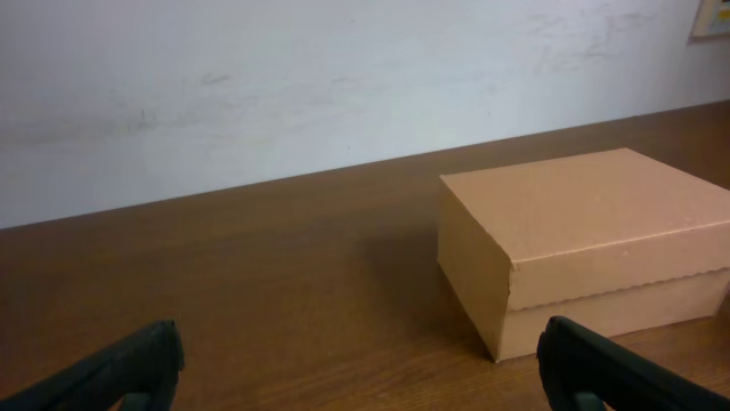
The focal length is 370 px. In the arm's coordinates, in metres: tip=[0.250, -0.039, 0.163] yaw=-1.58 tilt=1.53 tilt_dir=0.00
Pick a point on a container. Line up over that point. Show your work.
Container: at (587, 247)
Going straight down, the gripper lands: below the image
Error right in the image ≈ 0.140 m
Error up in the image ≈ 0.131 m
Image right, in the arm's axes = (cos(yaw), sin(yaw)) = (cos(-1.58), sin(-1.58)) = (-0.009, -1.000)
Image up, in the arm's axes = (-sin(yaw), cos(yaw)) = (1.000, -0.009)
Move = error right · image right + error up · image up = 0.140 · (-0.009, -1.000) + 0.131 · (1.000, -0.009) = (0.130, -0.141) m
Goal = tip + move = (0.250, -0.039) + (0.130, -0.141) = (0.380, -0.180) m
Distance to move = √(0.130² + (-0.141)²) = 0.192 m
Lined up before the move (within 0.02 m)? 0.192 ≥ 0.02, so no
